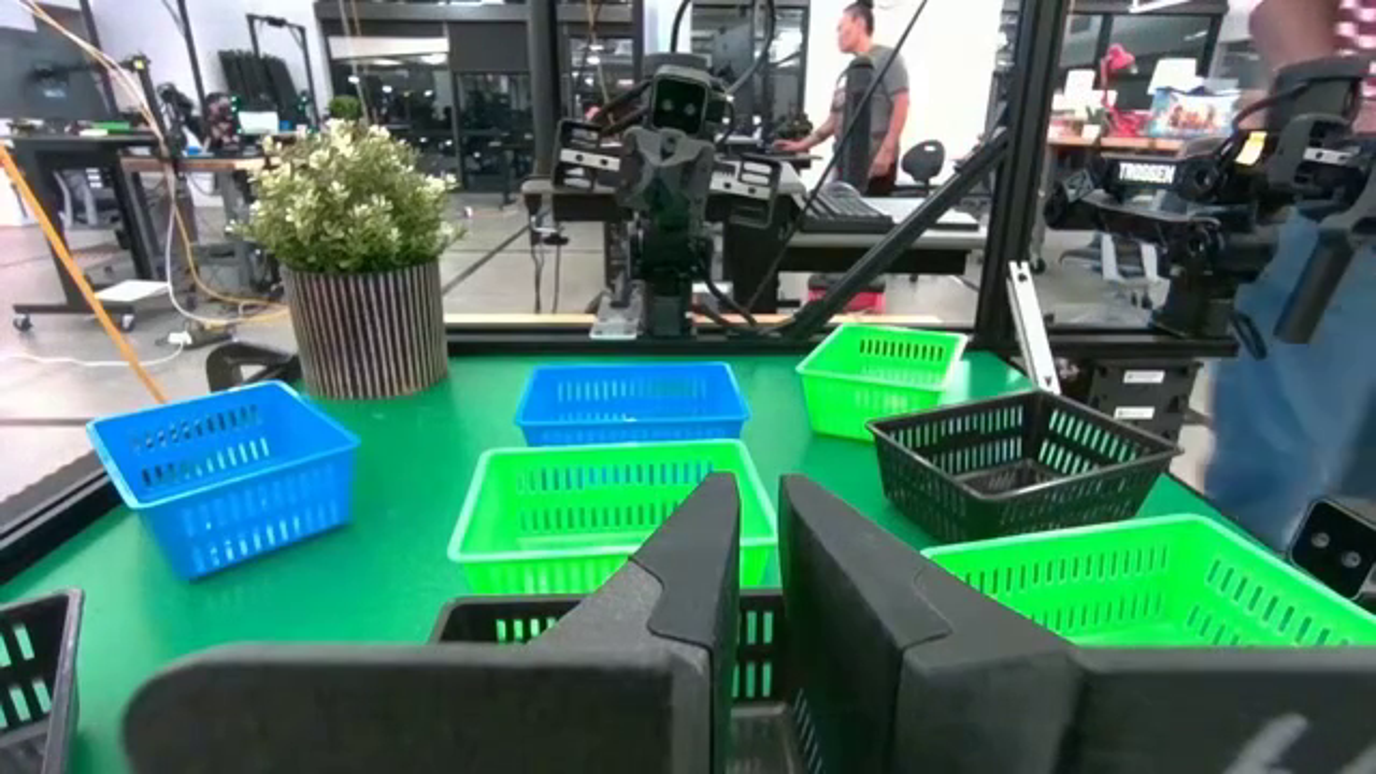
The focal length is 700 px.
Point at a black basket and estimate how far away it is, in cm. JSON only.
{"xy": [1005, 465], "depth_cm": 49.9}
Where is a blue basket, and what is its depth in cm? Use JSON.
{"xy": [671, 400], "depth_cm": 55.1}
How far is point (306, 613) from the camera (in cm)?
35.3
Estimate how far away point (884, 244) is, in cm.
72.8
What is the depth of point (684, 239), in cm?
71.3
